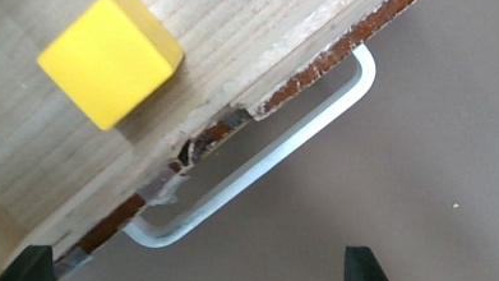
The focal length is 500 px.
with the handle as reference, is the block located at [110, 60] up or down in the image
Up.

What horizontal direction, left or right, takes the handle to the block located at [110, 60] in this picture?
Left.

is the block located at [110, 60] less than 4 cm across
No.

